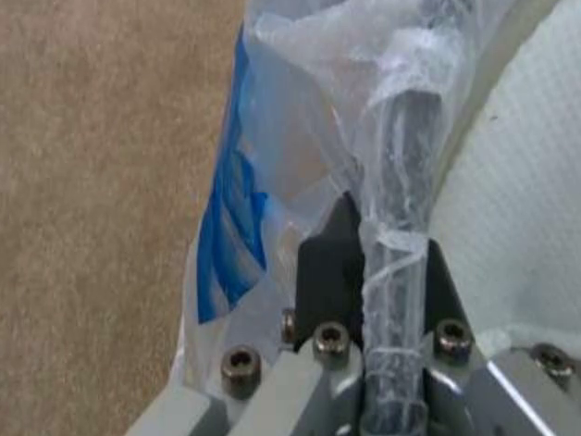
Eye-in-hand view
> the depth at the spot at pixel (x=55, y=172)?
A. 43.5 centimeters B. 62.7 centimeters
A
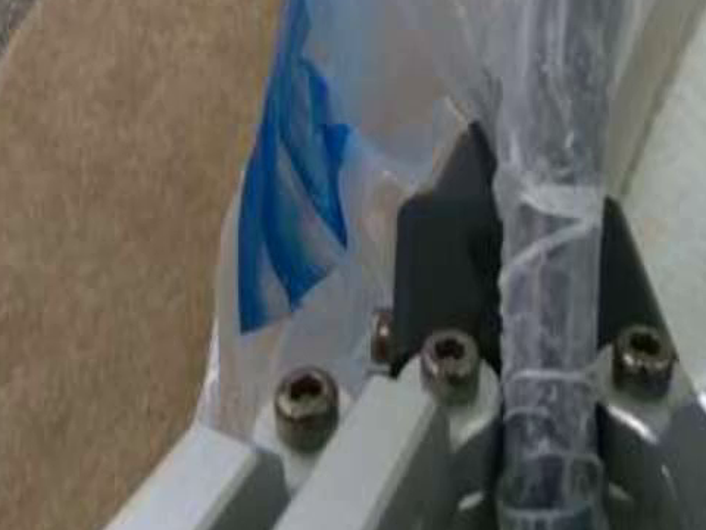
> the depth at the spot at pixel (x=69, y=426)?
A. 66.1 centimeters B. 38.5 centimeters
B
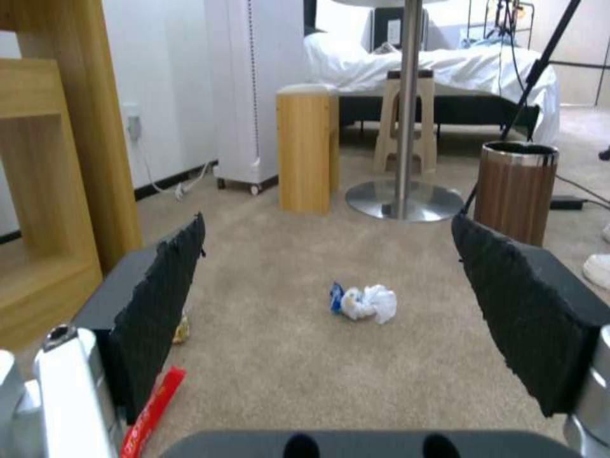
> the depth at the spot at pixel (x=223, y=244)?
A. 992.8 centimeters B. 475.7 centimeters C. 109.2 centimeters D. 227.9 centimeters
C
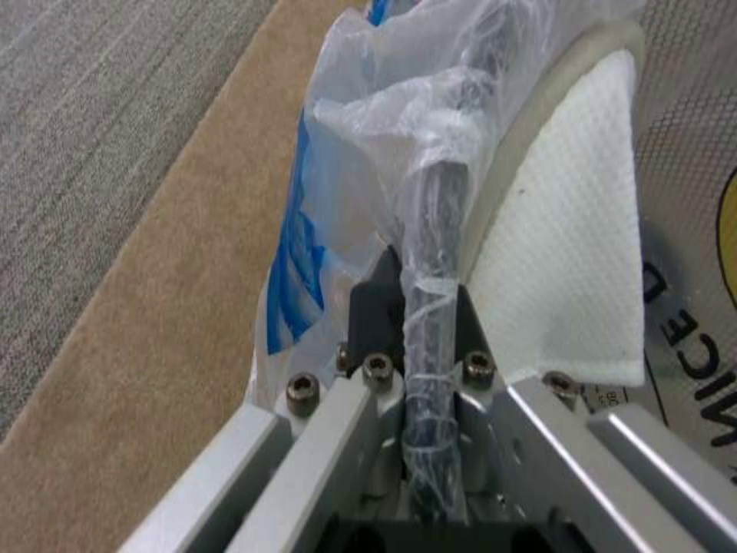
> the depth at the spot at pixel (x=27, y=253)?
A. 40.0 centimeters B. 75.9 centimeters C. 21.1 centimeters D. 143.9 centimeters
A
